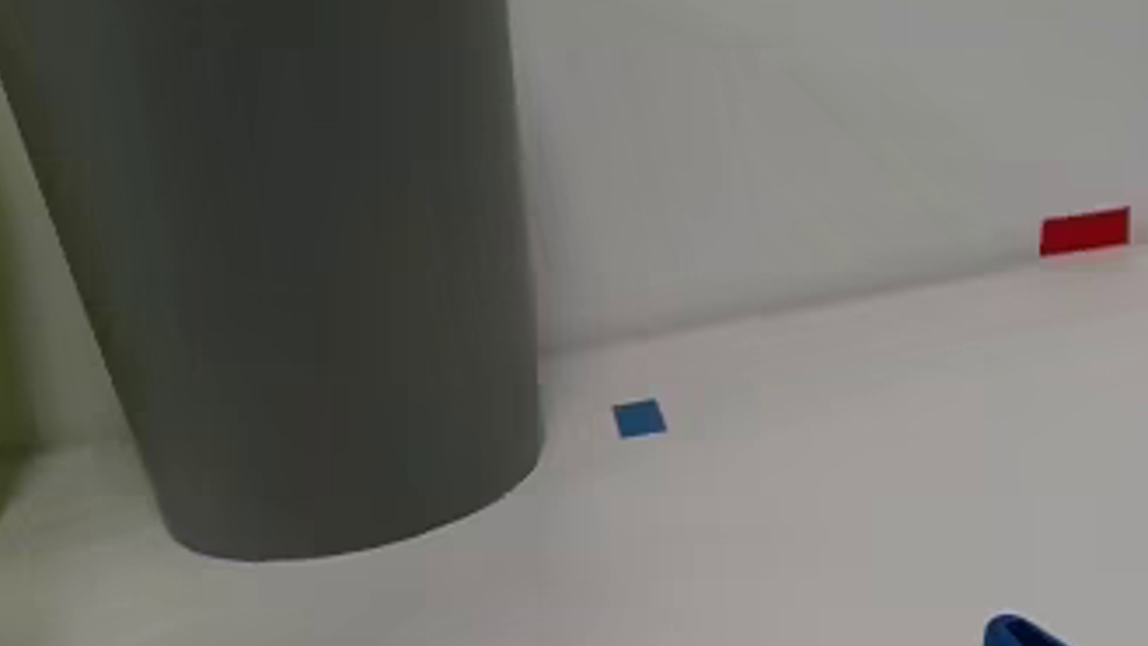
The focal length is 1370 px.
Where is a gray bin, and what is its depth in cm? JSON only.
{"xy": [291, 197], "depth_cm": 44.9}
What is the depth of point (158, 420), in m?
0.494
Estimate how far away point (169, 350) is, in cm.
47.5
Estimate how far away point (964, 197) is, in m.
0.670
